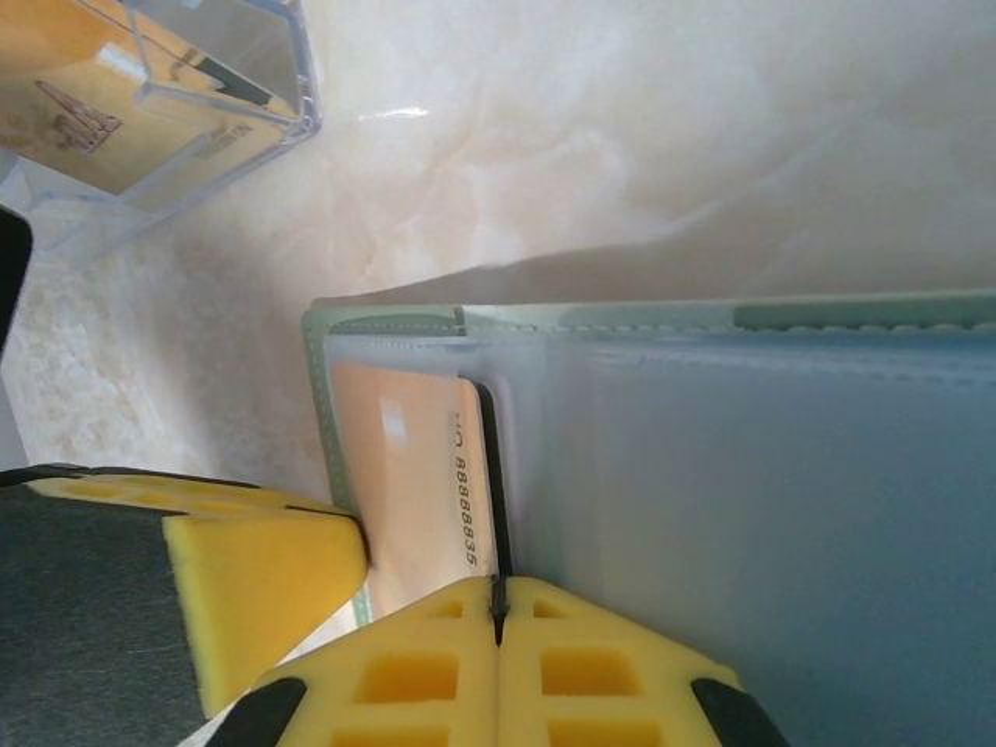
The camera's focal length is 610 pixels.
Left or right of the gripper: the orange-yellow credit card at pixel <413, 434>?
left
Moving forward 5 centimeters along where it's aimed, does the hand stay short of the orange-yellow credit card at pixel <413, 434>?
no
